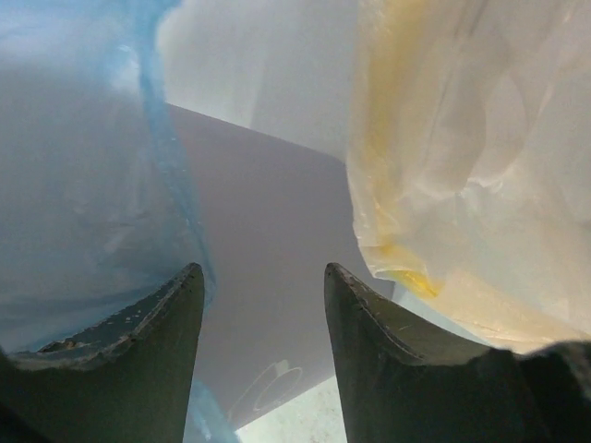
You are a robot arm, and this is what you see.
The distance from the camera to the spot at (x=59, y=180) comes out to 15.1 cm.
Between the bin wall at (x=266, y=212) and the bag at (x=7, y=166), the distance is 11.5 cm.
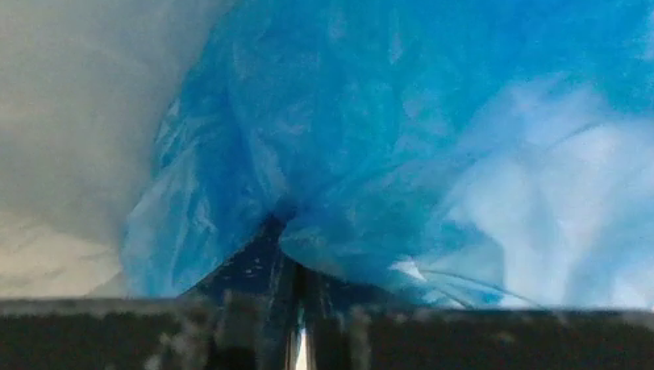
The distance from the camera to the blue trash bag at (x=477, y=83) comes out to 16.7 cm.
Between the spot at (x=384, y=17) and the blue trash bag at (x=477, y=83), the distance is 3.6 cm.
